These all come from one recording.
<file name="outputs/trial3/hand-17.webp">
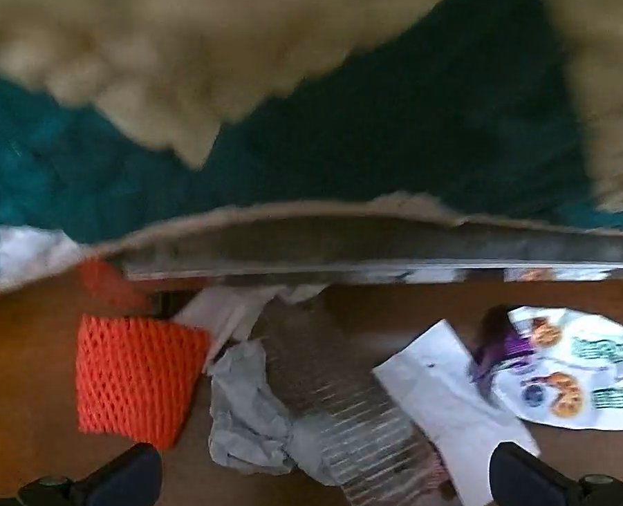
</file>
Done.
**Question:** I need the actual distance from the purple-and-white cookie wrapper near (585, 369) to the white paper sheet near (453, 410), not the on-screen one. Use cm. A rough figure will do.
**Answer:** About 12 cm

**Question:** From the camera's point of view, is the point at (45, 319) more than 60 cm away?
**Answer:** Nope

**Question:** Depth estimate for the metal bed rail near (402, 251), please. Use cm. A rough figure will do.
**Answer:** About 27 cm

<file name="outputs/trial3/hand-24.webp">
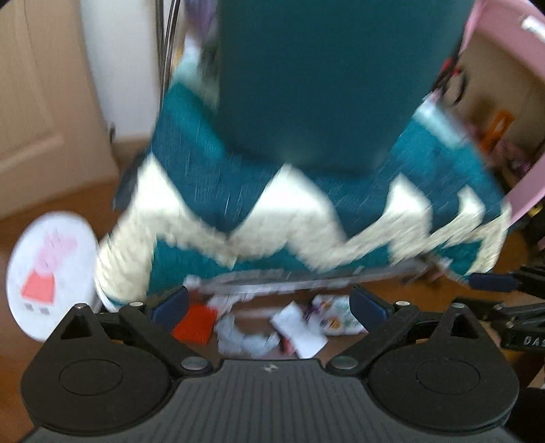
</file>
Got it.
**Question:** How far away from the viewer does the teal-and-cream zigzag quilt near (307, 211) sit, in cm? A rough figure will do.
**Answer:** About 26 cm

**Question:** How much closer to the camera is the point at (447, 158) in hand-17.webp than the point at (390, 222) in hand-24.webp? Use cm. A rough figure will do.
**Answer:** 15 cm

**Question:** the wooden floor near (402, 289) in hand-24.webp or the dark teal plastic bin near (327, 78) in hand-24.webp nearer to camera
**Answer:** The dark teal plastic bin

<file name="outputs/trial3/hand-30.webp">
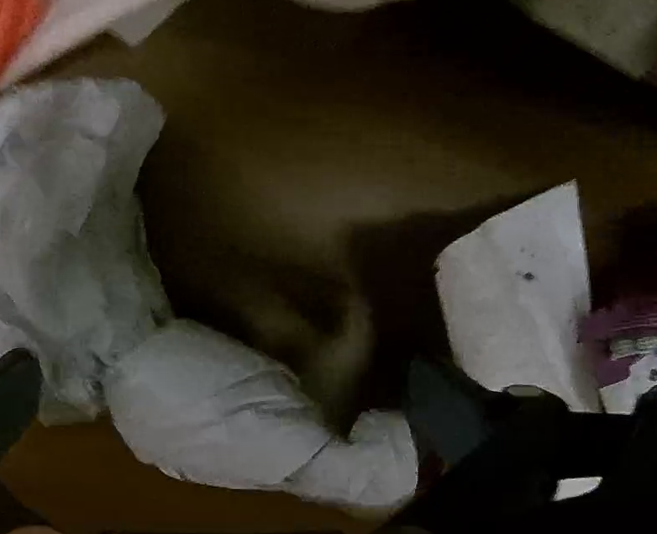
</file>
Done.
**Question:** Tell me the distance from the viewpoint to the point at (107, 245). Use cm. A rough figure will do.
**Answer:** About 14 cm

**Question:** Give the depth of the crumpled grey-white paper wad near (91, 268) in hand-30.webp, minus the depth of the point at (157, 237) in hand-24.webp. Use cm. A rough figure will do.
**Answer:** -11 cm

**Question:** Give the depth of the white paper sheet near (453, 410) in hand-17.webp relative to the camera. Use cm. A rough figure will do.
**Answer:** About 34 cm

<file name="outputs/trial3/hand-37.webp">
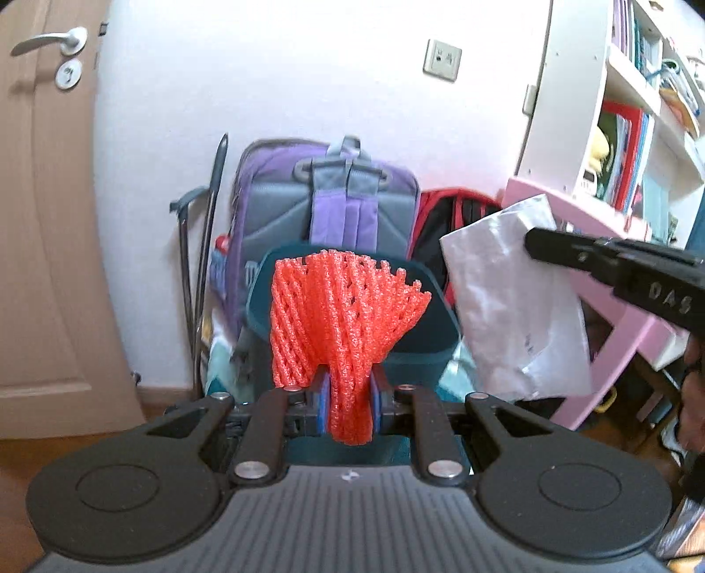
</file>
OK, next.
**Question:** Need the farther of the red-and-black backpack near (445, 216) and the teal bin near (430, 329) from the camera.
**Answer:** The red-and-black backpack

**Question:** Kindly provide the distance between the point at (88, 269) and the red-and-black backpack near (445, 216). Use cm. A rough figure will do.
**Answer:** About 79 cm

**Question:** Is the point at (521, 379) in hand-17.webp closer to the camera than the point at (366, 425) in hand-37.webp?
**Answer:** Nope

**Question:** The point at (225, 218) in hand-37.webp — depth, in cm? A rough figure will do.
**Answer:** About 64 cm

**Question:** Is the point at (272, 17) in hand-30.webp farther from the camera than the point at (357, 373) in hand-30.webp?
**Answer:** Nope

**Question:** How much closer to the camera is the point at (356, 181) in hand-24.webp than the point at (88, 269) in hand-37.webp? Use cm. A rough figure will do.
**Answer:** 25 cm

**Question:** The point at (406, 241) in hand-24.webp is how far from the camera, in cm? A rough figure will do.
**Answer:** About 33 cm

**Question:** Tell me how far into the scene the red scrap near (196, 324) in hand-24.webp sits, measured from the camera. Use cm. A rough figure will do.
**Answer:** About 52 cm

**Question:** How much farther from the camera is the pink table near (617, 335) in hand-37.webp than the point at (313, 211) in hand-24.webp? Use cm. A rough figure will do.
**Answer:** 19 cm

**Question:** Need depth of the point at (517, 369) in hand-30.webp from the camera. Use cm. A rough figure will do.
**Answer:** About 17 cm

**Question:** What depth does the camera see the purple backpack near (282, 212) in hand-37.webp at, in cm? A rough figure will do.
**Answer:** About 48 cm

